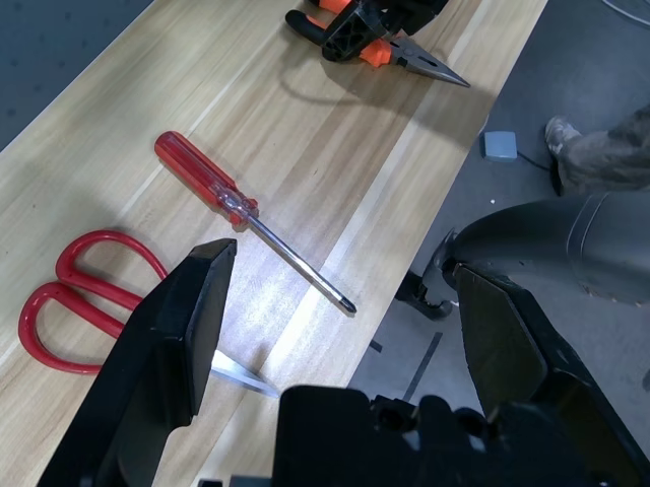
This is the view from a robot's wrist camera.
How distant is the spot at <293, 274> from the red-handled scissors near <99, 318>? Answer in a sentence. The distance of the red-handled scissors near <99, 318> from the spot at <293, 274> is about 12.5 centimeters.
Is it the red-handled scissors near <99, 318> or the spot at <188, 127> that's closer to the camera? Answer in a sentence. Looking at the red-handled scissors near <99, 318> and the spot at <188, 127>, the camera sits closer to the red-handled scissors near <99, 318>.
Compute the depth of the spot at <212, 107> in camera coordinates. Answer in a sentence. From the viewpoint of this photo, the spot at <212, 107> is 30.9 centimeters away.
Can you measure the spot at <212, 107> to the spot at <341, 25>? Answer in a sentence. The distance separating the spot at <212, 107> and the spot at <341, 25> is roughly 11.3 centimeters.
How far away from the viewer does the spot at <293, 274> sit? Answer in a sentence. From where the picture was taken, the spot at <293, 274> is about 27.2 centimeters away.
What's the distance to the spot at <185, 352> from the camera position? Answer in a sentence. Relative to the camera, the spot at <185, 352> sits at a depth of 8.0 centimeters.
